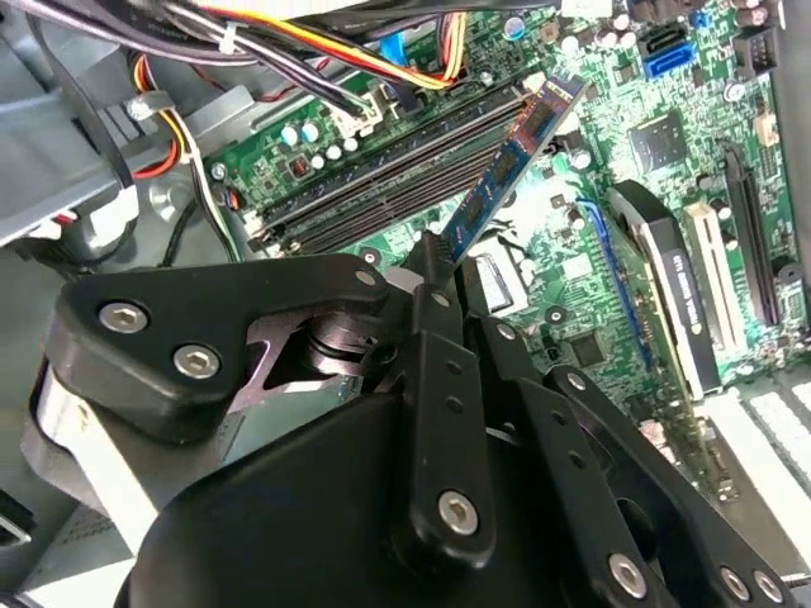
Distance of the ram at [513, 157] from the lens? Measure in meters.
0.16 meters
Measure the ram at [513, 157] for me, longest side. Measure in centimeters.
6 centimeters
